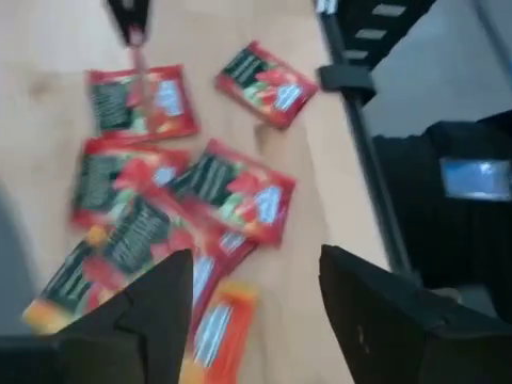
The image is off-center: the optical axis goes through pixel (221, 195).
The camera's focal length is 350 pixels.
Output the position of the red packet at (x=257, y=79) relative to the camera: x, y, z in cm, axes x right, y down, z forward.
(3.1, -10.1, 29.9)
If the gripper's fingertips are the origin and the axes are the camera's (x right, y down, z forward), what are the dark green label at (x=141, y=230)'s coordinates in cm?
(-6.2, 0.4, 11.4)
